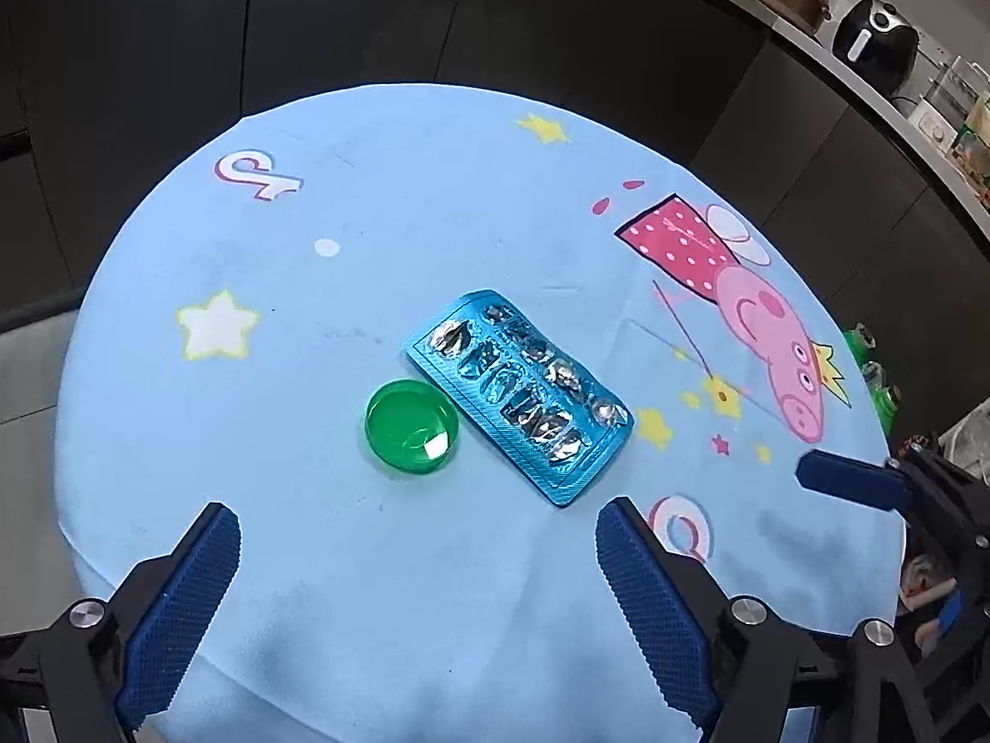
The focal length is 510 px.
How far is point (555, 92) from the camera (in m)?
0.92
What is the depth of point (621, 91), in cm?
99.2
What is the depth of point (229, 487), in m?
0.17
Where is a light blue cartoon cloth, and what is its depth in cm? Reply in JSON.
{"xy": [419, 690], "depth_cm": 14.8}
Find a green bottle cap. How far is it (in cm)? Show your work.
Position in the image: (410, 416)
Edges: (369, 404), (453, 447)
Apparent size = sqrt((453 - 369)^2 + (447 - 404)^2) = 94 px
True size ≈ 3.8 cm
Depth = focal length * true size / apparent size = 510 * 3.8 / 94 = 20.6 cm
